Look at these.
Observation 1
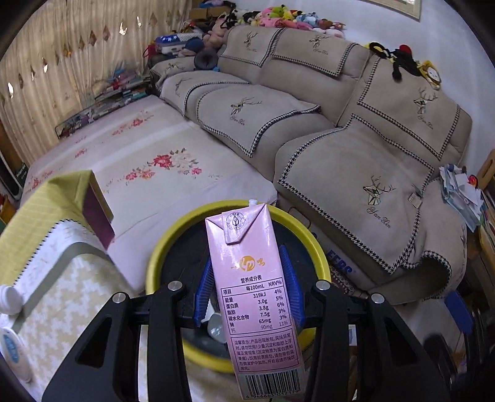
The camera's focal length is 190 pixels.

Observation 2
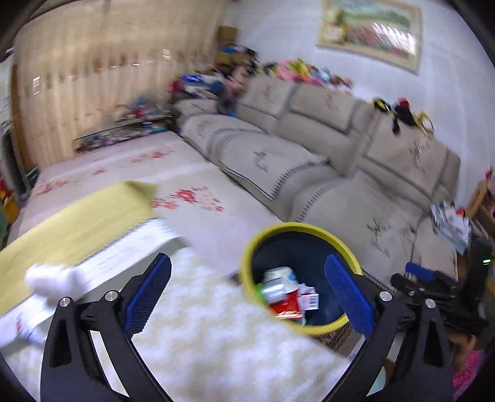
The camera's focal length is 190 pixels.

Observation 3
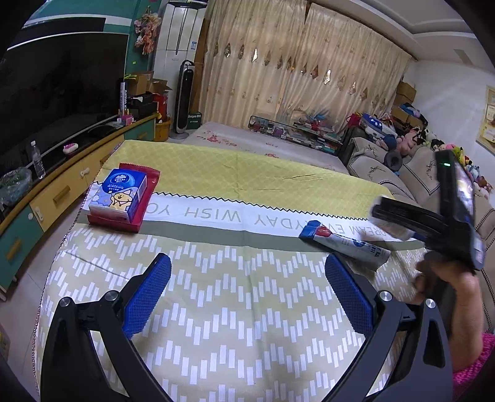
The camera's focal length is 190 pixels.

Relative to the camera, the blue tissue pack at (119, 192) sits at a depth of 180 mm.
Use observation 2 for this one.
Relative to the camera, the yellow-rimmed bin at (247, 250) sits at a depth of 315 mm.
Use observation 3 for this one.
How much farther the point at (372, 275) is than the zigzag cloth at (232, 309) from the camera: 56 mm.
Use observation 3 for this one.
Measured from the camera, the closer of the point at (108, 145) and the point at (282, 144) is the point at (108, 145).
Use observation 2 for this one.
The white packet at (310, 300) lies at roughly 378 mm from the camera.
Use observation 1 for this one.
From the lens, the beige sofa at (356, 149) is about 761 mm away.
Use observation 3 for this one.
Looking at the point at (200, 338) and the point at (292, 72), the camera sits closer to the point at (200, 338).
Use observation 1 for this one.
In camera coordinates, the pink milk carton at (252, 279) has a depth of 95 mm.
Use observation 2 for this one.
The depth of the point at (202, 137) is 1529 mm.
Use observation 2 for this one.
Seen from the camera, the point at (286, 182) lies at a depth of 992 mm.
